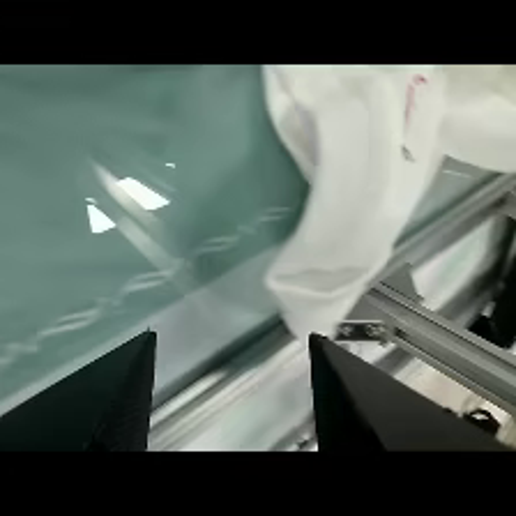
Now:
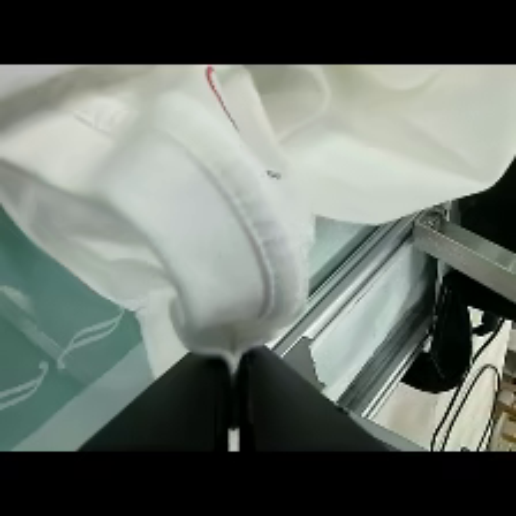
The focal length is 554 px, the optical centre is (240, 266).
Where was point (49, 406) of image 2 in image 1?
[233, 265]
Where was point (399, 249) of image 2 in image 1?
[489, 213]
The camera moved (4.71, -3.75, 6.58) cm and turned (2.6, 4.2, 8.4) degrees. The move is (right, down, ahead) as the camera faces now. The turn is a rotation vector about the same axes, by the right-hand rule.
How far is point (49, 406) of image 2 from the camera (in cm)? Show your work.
Match in image 1: (233, 265)
Lens distortion: small
With the camera's turn undone = (233, 265) rotated by (-2.6, -4.2, -8.4) degrees = (194, 294)
Parallax in x = 194 - 49 = 145 px
Pixels from centre = 194 - 240 = -46 px
Depth = (focal length × move right - pixels from centre × move ahead) / parallax = (554 × 4.71 - (-46) × 6.58) / 145 = (2609.34 - (-302.68)) / 145 = 2912.02 / 145 = 20.1 cm
